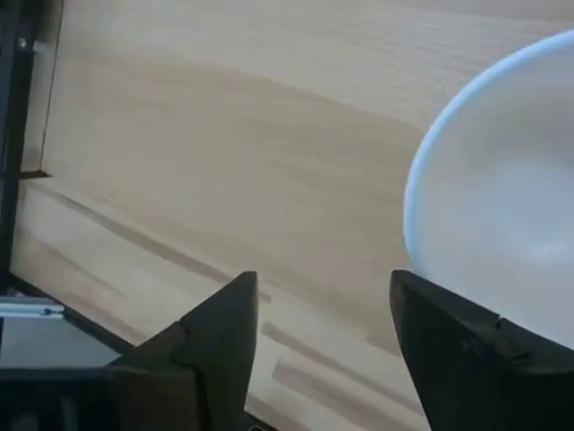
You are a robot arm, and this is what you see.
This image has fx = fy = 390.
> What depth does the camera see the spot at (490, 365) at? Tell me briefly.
6.1 cm.
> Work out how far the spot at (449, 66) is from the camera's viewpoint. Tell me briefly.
Maybe 17.9 cm.
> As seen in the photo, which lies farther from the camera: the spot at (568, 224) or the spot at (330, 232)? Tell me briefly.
The spot at (330, 232) is further.
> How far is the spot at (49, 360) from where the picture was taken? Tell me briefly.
The camera is 56.0 cm from the spot at (49, 360).
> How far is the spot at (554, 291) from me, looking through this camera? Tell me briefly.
16.1 cm or so.
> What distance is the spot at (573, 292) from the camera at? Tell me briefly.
Approximately 16.2 cm.
